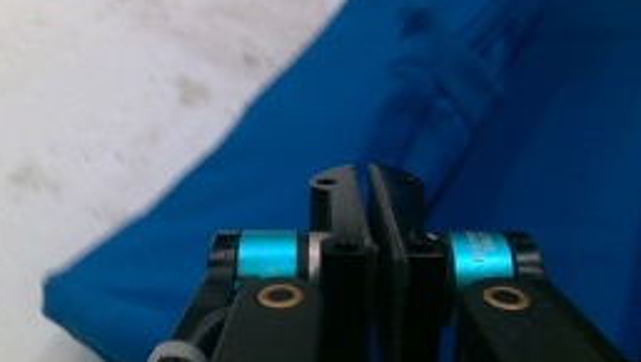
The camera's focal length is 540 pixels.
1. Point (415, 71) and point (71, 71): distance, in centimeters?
17
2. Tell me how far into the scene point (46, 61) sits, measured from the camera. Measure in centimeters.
26
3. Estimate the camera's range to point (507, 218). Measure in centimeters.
17
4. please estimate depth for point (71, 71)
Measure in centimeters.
25
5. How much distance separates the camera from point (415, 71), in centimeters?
17
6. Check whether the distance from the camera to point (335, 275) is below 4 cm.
No
